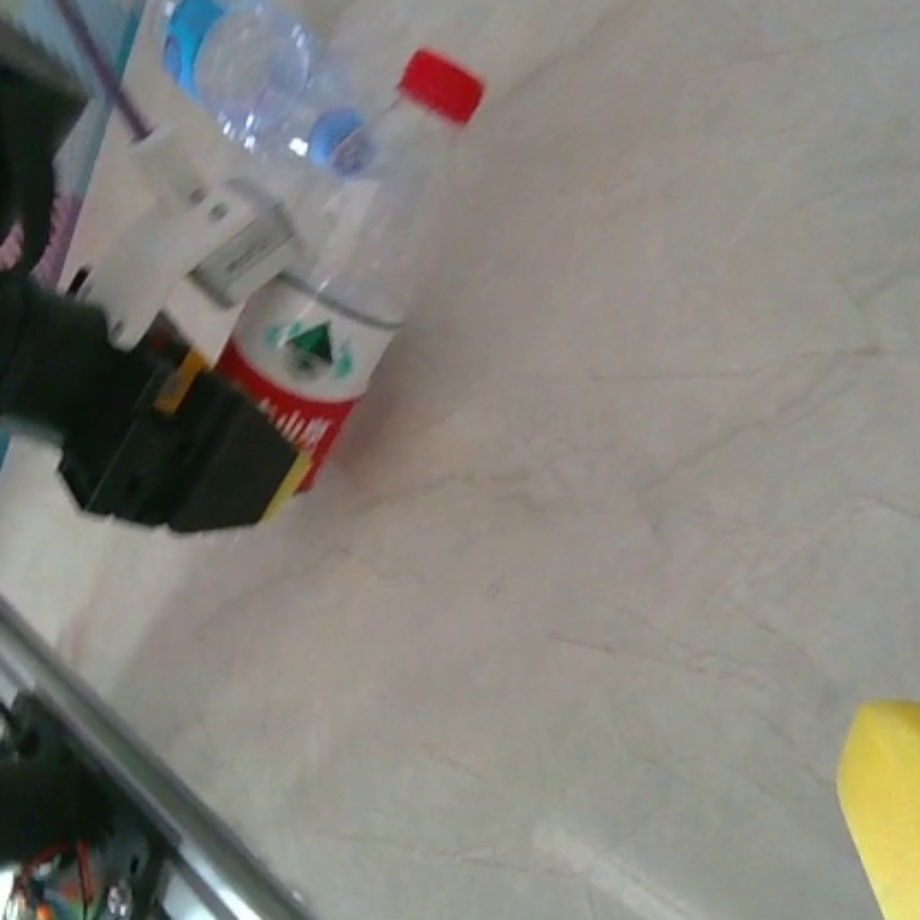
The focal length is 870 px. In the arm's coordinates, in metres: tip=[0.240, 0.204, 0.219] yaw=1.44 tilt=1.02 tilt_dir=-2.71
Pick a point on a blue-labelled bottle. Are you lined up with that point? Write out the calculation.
Blue-labelled bottle: pixel (251, 62)
Going straight down, the gripper lands at: (900, 737)
Error right in the image ~ -0.236 m
Error up in the image ~ 0.345 m
Image right, in the arm's axes = (cos(yaw), sin(yaw)) = (cos(1.44), sin(1.44)) = (0.130, 0.991)
Image up, in the arm's axes = (-sin(yaw), cos(yaw)) = (-0.991, 0.130)
Move = error right * image right + error up * image up = -0.236 * (0.130, 0.991) + 0.345 * (-0.991, 0.130) = (-0.373, -0.189) m
New position = tip + move = (0.240, 0.204) + (-0.373, -0.189) = (-0.133, 0.015) m
Length of the move = sqrt((-0.373)**2 + (-0.189)**2) = 0.418 m
Lined up (within 0.02 m)? 0.418 >= 0.02, so no
